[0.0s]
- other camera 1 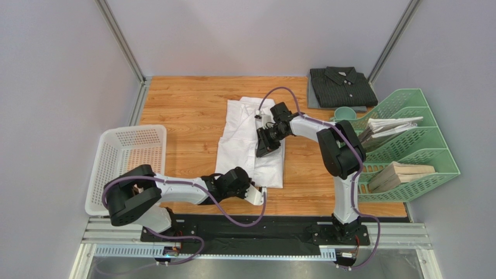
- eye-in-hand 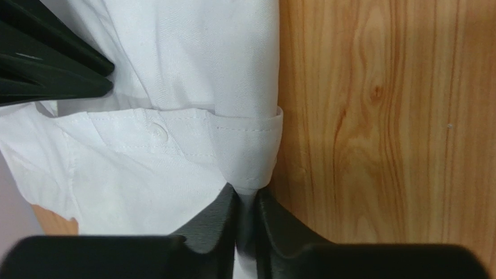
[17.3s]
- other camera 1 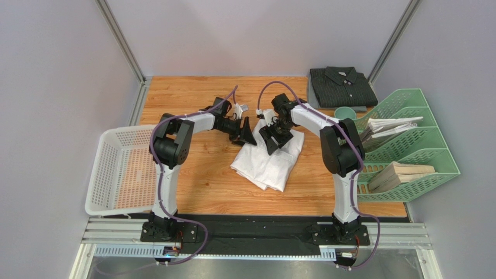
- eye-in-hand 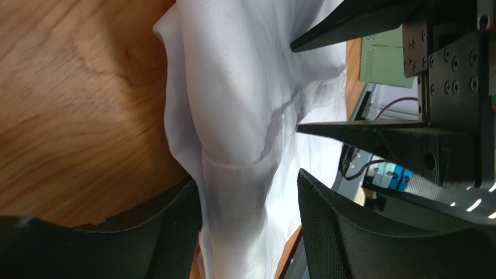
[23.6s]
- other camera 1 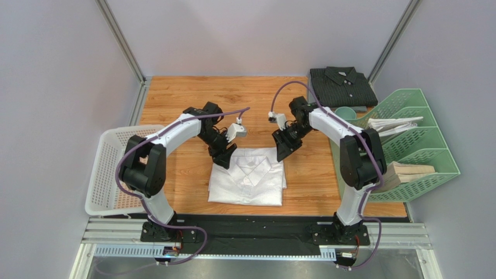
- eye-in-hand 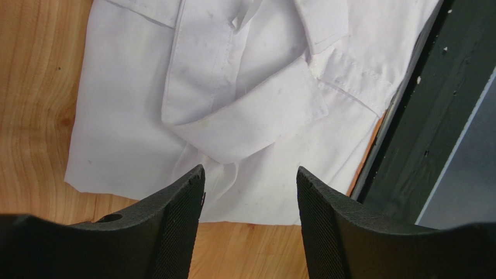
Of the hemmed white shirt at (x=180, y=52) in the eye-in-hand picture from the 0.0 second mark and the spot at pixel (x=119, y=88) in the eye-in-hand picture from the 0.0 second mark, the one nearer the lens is the hemmed white shirt at (x=180, y=52) in the eye-in-hand picture from the 0.0 second mark.
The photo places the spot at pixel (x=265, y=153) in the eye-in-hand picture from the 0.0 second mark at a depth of 12 cm.
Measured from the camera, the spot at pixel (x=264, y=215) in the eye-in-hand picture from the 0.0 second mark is 9 cm away.
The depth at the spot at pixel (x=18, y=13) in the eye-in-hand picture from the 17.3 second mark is 7 cm.
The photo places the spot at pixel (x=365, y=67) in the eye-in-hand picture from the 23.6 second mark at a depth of 18 cm.
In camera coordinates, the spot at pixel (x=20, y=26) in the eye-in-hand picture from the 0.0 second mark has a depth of 16 cm.
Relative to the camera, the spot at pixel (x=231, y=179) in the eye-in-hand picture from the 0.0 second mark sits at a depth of 13 cm.
